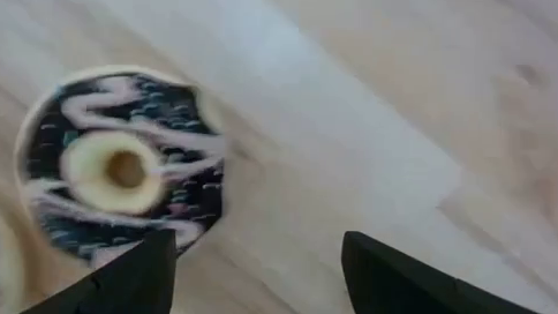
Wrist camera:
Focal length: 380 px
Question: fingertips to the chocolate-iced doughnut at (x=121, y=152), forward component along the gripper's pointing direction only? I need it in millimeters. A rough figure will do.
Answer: 40mm

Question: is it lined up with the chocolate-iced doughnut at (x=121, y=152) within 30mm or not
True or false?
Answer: false

